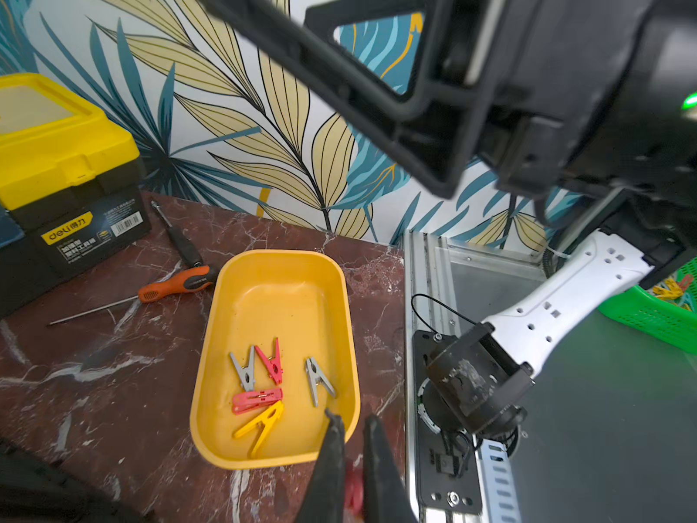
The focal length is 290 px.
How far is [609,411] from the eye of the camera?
1.365 ft

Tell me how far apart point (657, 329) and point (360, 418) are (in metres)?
0.54

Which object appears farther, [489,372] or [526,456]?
[526,456]

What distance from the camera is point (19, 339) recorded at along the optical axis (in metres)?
0.35

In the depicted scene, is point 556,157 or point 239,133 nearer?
point 556,157

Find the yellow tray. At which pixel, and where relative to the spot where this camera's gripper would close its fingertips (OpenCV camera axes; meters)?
(279, 290), offset (-0.106, -0.009, 0.355)

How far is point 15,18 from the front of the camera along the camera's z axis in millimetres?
415

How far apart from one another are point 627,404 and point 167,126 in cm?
83.4

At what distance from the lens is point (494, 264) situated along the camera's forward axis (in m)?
0.57

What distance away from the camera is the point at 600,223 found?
0.34 metres

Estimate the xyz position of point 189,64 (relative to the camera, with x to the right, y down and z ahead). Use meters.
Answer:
(-0.229, -0.266, 0.425)

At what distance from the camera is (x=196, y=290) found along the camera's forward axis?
430 mm

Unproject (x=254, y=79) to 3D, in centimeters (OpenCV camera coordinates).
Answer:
(-13.6, -24.8, 42.7)

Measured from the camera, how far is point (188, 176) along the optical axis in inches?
22.30

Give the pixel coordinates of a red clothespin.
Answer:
(354, 489)

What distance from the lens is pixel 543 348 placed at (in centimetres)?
27.8

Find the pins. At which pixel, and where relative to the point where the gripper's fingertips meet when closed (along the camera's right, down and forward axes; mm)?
[258, 401], offset (-103, 98, 238)

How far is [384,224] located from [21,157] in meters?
0.50

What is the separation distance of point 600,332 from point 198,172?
2.545ft

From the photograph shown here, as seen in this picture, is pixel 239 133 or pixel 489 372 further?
pixel 239 133
